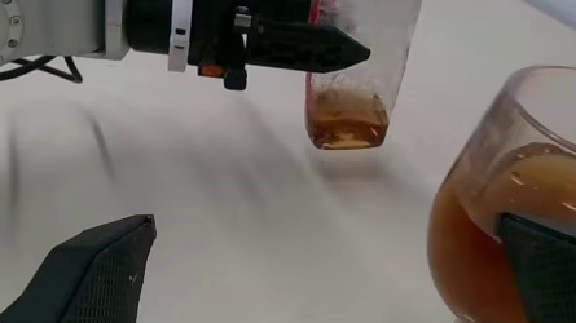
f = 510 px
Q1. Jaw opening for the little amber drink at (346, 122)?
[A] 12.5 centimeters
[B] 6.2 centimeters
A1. B

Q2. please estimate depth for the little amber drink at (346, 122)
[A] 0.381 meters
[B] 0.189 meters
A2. A

